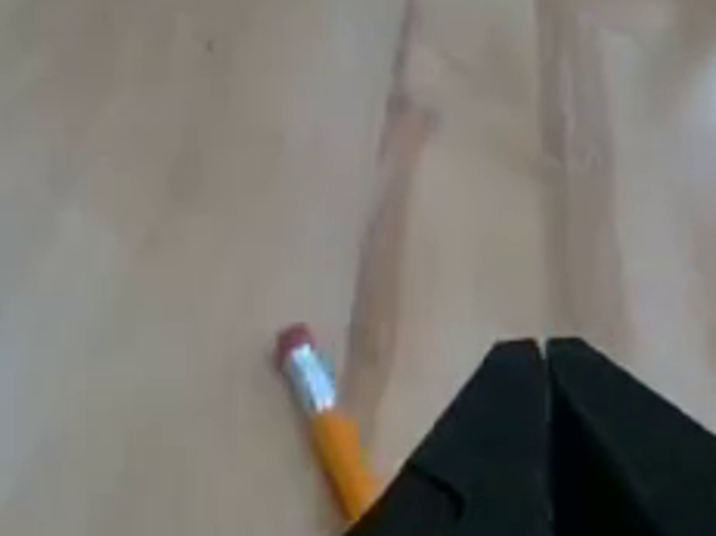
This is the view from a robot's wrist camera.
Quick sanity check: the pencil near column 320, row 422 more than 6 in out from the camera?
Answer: yes
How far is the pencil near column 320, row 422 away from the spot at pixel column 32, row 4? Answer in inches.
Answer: 5.1 in
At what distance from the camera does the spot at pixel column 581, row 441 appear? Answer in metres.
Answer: 0.083 m
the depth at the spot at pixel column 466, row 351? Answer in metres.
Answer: 0.219 m
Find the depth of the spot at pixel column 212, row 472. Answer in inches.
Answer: 7.0 in
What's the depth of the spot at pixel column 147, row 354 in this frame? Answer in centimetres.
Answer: 19.0 cm
